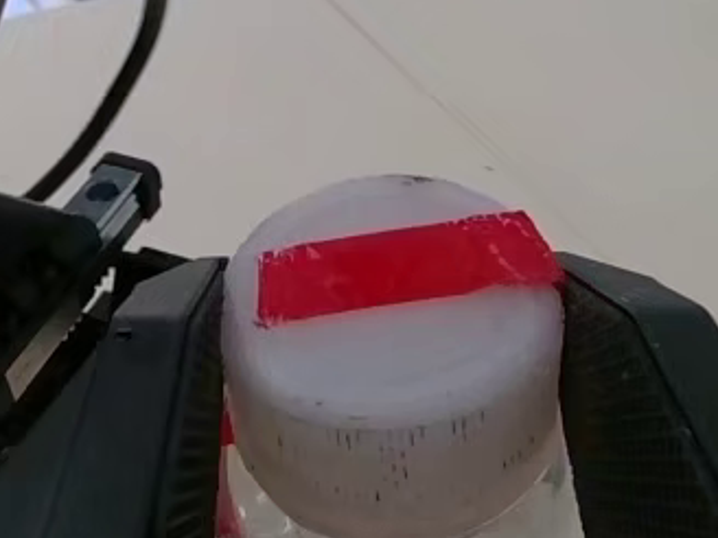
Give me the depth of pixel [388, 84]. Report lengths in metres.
0.487 m
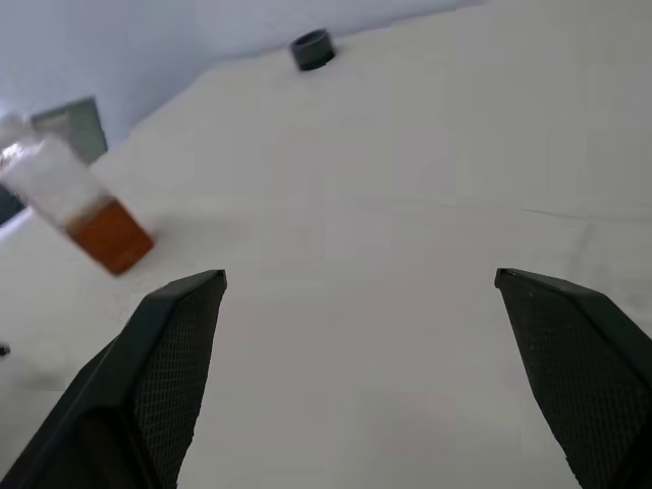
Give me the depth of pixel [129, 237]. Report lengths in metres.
0.388 m
